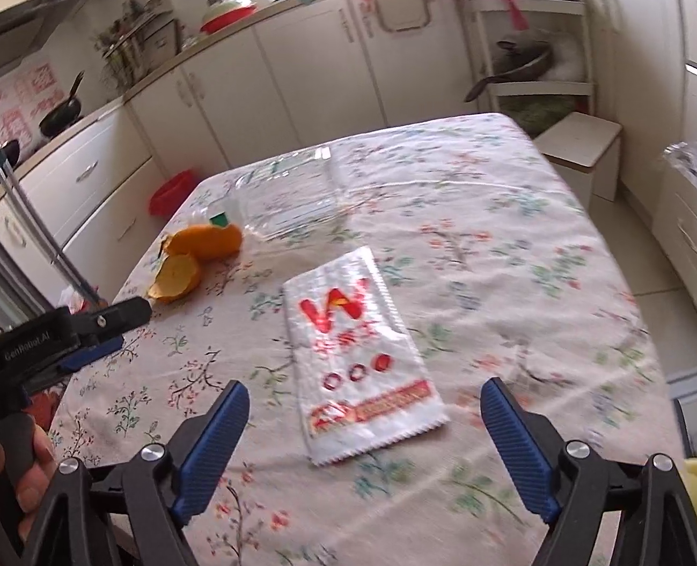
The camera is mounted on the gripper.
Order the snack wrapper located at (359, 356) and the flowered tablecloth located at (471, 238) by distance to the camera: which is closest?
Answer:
The snack wrapper is the nearer one.
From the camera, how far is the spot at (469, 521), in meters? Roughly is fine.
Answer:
I'd say 0.10 m.
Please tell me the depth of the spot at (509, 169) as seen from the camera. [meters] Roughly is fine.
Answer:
Somewhere near 0.27 m.
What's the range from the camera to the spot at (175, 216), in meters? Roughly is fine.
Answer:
Its depth is about 0.45 m.
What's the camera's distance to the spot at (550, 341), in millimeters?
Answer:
147 mm from the camera.
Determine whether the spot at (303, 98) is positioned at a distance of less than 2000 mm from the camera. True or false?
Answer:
True
